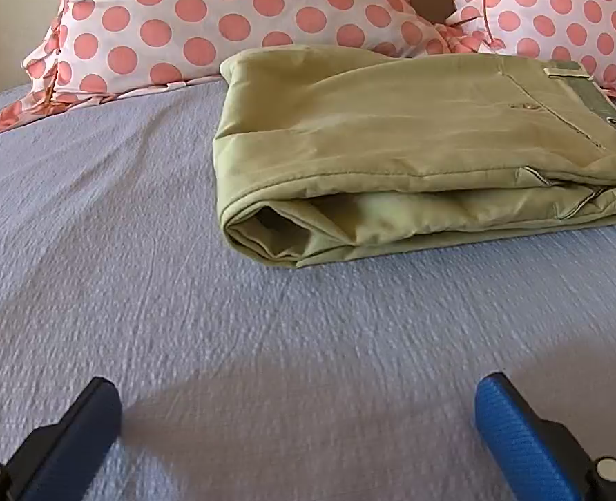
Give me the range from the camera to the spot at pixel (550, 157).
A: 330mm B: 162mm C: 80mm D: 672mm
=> B: 162mm
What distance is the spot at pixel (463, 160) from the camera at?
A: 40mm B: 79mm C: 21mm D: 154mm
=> D: 154mm
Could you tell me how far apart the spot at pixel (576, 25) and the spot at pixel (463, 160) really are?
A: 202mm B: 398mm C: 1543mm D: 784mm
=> B: 398mm
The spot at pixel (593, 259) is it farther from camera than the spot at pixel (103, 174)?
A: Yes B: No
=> B: No
